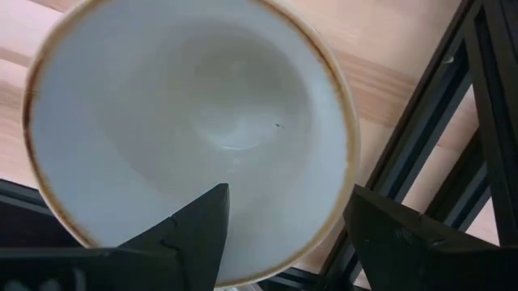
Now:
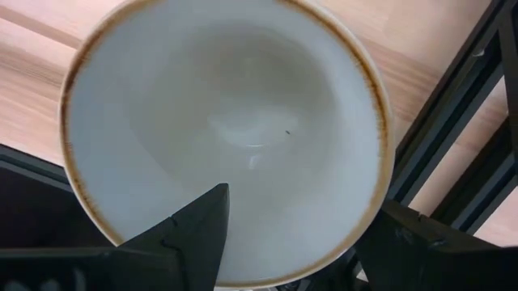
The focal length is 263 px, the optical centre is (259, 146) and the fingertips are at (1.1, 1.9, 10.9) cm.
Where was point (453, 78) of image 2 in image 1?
[428, 84]
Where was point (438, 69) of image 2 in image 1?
[414, 77]
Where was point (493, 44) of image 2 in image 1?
[461, 50]
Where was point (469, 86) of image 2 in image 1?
[444, 90]
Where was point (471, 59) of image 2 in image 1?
[443, 65]
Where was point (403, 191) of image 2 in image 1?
[393, 193]
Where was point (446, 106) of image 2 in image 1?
[424, 111]
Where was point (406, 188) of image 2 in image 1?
[395, 191]
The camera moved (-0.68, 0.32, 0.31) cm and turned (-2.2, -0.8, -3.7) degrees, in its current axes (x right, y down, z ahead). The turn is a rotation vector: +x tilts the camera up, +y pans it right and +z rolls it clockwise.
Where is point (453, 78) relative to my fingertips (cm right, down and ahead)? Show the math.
In image 1: (428, 84)
Lens distortion: small, but the point shifts too little to triangulate reliably
Depth ≈ 16.3 cm
Right of the camera ≈ 12.2 cm
Down from the camera ≈ -4.3 cm
From the fingertips = (right, down, depth) - fingertips = (12.2, -4.3, 16.3) - (1.1, 1.9, 10.9) = (11.1, -6.2, 5.4) cm
Is that point where the fingertips would close? no
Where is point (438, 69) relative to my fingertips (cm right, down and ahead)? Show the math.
In image 1: (414, 77)
Lens distortion: small
Corrected for the turn = (414, 77) rotated by (2.2, 0.8, 3.7) degrees = (425, 76)
Shift in x = 425 - 438 = -13 px
Pixels from centre = 425 - 259 = 166 px
Depth = (focal length * move right - pixels from centre * move ahead) / shift = (263 * (-0.68) - 166 * 0.31) / (-13) = (-178.84 - 51.46) / (-13) = -230.3 / (-13) = 17.7 cm
Right of the camera = (x - centre x) * depth / focal length = (438 - 259) * 17.7 / 263 = 12.0 cm
Down from the camera = (y - centre y) * depth / focal length = (69 - 146) * 17.7 / 263 = -5.2 cm
From the fingertips = (right, down, depth) - fingertips = (12.0, -5.2, 17.7) - (1.1, 1.9, 10.9) = (10.9, -7.1, 6.8) cm
Is that point where the fingertips would close? no
